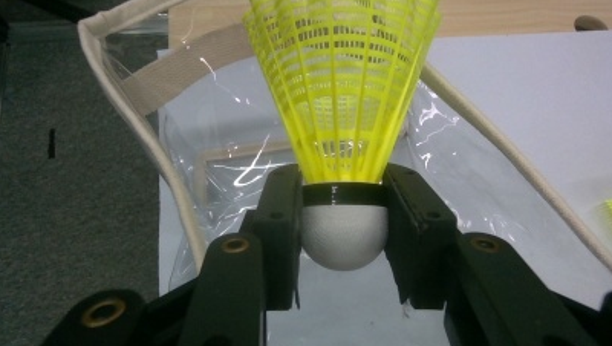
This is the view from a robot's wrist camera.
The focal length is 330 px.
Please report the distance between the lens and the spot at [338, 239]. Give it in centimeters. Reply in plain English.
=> The camera sees the spot at [338, 239] at a depth of 8.9cm.
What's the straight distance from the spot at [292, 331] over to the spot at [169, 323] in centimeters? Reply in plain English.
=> The spot at [292, 331] and the spot at [169, 323] sit about 22.4cm from each other.
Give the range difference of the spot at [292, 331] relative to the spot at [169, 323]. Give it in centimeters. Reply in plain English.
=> The spot at [292, 331] is more remote from the camera than the spot at [169, 323] by 20.1cm.
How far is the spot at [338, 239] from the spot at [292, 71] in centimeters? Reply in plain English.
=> The estimated distance from the spot at [292, 71] to the spot at [338, 239] is 4.7cm.
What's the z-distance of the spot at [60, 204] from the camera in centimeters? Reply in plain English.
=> The spot at [60, 204] lies at roughly 94.3cm from the camera.
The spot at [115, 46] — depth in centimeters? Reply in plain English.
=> The spot at [115, 46] sits 18.3cm from the camera.
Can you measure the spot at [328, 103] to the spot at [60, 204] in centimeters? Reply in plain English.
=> Straight-line distance, the spot at [328, 103] to the spot at [60, 204]: 111.0cm.
